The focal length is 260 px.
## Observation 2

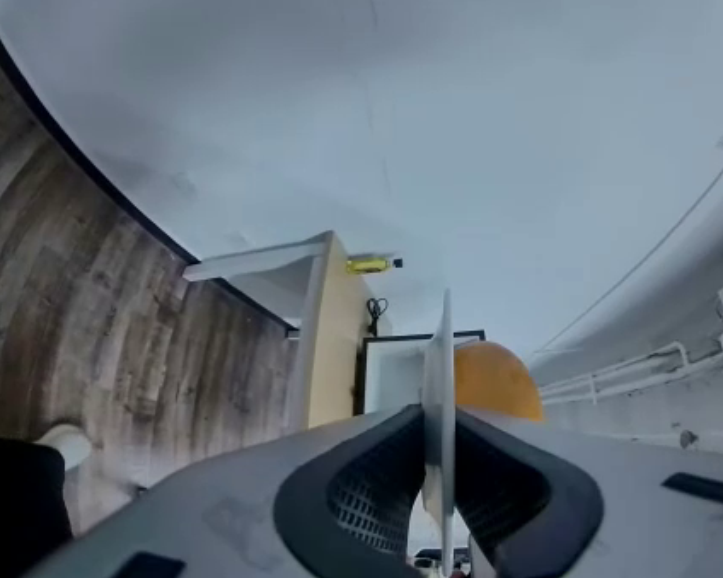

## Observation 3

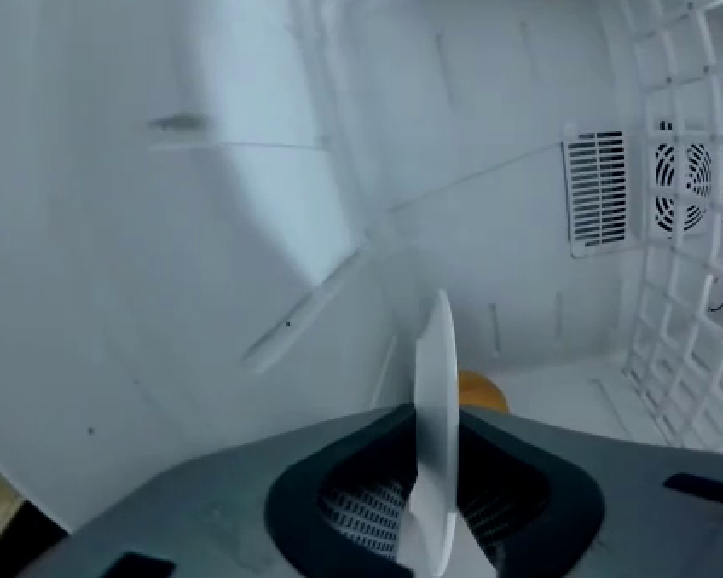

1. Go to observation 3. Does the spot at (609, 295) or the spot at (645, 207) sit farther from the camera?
the spot at (609, 295)
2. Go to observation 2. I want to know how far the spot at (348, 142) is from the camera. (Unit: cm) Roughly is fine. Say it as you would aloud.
fifty-five centimetres
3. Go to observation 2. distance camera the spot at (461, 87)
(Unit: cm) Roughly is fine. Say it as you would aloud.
thirty-nine centimetres
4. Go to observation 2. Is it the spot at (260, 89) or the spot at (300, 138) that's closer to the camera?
the spot at (260, 89)
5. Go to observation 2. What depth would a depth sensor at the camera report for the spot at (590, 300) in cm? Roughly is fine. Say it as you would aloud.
one hundred fifteen centimetres
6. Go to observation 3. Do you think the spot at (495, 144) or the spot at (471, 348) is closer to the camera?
the spot at (495, 144)
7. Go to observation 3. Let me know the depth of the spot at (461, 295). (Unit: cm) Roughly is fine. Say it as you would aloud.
twenty centimetres
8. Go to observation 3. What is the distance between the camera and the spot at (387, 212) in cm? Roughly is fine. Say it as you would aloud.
eighteen centimetres
